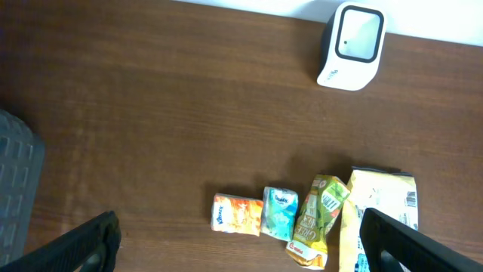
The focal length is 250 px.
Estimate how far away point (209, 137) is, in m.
0.418
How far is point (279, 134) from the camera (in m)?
0.432
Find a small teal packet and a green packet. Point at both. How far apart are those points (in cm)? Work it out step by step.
Small teal packet: at (281, 199), depth ≈ 37.5 cm
Green packet: at (327, 196), depth ≈ 35.8 cm
Gap across the image ≈ 6.7 cm
Depth gap = 37.5 - 35.8 = 1.7 cm
Distance = √(gap across the image² + depth gap²) = √(6.7² + 1.7²) = 6.9 cm
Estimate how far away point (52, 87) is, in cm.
41.1
